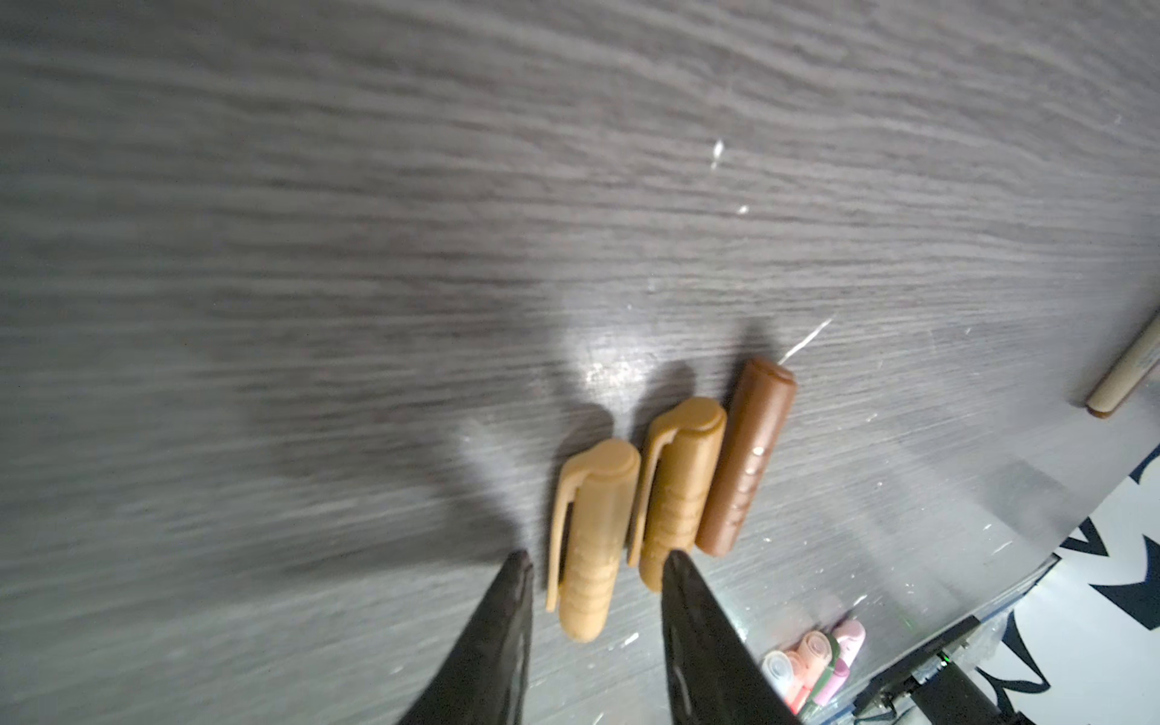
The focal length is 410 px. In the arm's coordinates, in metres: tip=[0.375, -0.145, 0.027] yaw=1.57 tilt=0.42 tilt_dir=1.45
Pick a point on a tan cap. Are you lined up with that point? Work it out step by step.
Tan cap: pixel (593, 539)
Spot straight below the gripper: (590, 577)
Offset right in the picture ≈ 0.001 m
Offset up in the picture ≈ 0.011 m
Picture right, in the arm's axes = (cos(yaw), sin(yaw)) = (cos(1.57), sin(1.57)) = (0.001, 1.000)
Picture up, in the arm's axes = (-sin(yaw), cos(yaw)) = (-1.000, 0.001)
Move = offset right · picture right + offset up · picture up = 0.001 · (0.001, 1.000) + 0.011 · (-1.000, 0.001) = (-0.011, 0.001) m
Goal = tip + move = (0.375, -0.145) + (-0.011, 0.001) = (0.364, -0.144) m
Distance to move = √((-0.011)² + 0.001²) = 0.011 m
Lined up (within 0.02 m)? 0.011 < 0.02, so yes
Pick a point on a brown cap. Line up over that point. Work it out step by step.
Brown cap: pixel (747, 457)
Spot straight below the gripper: (590, 577)
Offset right in the picture ≈ 0.042 m
Offset up in the picture ≈ 0.020 m
Picture right, in the arm's axes = (cos(yaw), sin(yaw)) = (cos(1.57), sin(1.57)) = (0.001, 1.000)
Picture up, in the arm's axes = (-sin(yaw), cos(yaw)) = (-1.000, 0.001)
Move = offset right · picture right + offset up · picture up = 0.042 · (0.001, 1.000) + 0.020 · (-1.000, 0.001) = (-0.020, 0.042) m
Goal = tip + move = (0.375, -0.145) + (-0.020, 0.042) = (0.355, -0.103) m
Distance to move = √((-0.020)² + 0.042²) = 0.047 m
Lined up before the move (within 0.02 m)? 0.047 ≥ 0.02, so no
